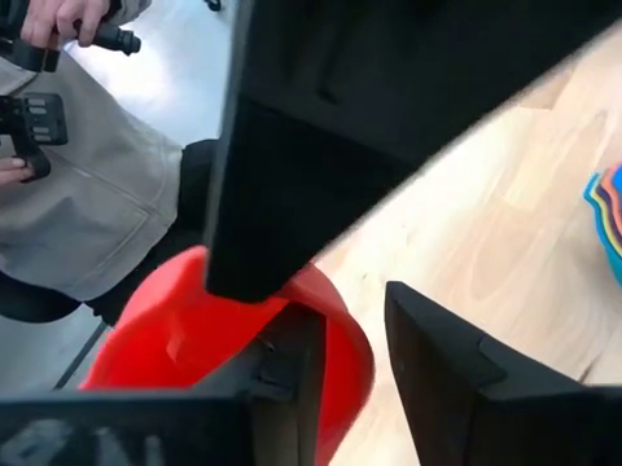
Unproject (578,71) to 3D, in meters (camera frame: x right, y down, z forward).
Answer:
(0.205, -0.124, 0.310)

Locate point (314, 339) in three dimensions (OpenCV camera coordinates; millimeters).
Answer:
(1, 19, 74)

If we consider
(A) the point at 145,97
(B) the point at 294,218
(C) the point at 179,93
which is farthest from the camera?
(A) the point at 145,97

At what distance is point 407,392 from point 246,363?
46mm

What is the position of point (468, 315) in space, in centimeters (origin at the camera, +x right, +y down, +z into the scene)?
(10.3, 5.4, 27.0)

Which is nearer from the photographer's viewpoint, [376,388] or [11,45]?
[376,388]

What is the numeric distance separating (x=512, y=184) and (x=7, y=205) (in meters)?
0.58

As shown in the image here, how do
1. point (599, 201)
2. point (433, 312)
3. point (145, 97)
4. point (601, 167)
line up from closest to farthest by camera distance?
point (433, 312)
point (599, 201)
point (601, 167)
point (145, 97)

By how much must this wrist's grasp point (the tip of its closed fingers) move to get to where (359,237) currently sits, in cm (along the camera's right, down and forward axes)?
(2.8, -1.4, 24.8)

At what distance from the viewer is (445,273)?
294mm

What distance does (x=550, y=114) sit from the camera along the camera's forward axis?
0.31 meters

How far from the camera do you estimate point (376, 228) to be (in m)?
0.35

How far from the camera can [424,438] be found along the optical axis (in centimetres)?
8.3

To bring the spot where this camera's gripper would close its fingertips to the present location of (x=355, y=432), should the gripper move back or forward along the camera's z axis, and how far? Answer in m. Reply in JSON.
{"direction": "forward", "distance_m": 0.164}

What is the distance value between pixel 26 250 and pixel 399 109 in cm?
67.1

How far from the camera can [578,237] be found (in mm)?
253

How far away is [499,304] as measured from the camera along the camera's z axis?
0.26m

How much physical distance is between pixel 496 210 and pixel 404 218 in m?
0.07

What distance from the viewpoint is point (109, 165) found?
2.004 feet

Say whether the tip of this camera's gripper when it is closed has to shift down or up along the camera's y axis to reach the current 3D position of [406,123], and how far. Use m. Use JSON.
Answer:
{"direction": "up", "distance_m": 0.031}

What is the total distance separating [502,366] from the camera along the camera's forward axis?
0.06m

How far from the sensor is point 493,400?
5.7cm

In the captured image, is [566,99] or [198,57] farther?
[198,57]

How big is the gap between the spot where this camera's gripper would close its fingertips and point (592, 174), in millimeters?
241

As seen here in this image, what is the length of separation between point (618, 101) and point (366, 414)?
0.28 metres

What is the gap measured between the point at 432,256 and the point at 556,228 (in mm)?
84

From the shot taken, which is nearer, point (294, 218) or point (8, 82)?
point (294, 218)
